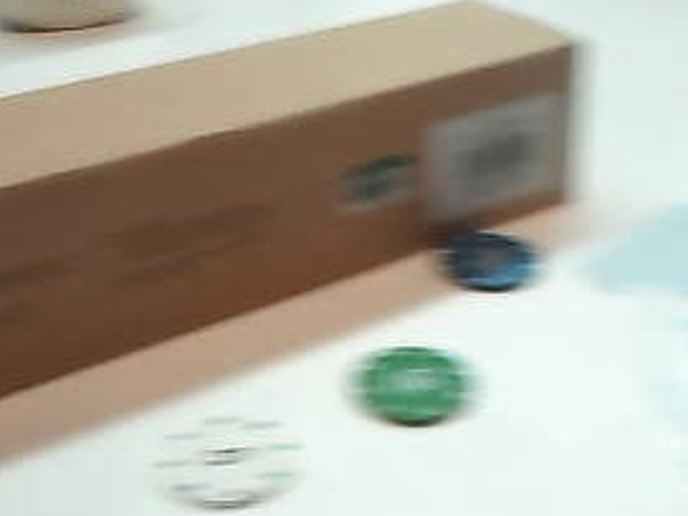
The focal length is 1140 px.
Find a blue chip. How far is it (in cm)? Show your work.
Pixel: (481, 259)
Edge pixels: (446, 261), (537, 261)
Size in pixels = 537 − 446 = 91 px
Real size ≈ 3.4 cm
Depth = focal length × real size / size in pixels = 1140 × 3.4 / 91 = 42.6 cm
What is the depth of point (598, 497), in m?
0.319
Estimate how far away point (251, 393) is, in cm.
35.3
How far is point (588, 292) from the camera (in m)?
0.408
